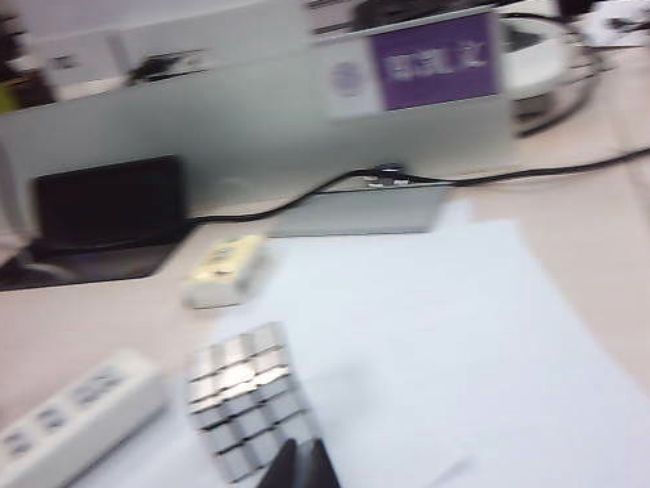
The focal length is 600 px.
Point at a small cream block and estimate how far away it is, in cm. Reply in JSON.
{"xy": [223, 271], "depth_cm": 53.6}
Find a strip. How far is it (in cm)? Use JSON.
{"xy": [42, 432], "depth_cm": 39.1}
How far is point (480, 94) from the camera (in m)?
0.601
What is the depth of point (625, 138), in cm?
62.9
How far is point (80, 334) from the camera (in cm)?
56.0
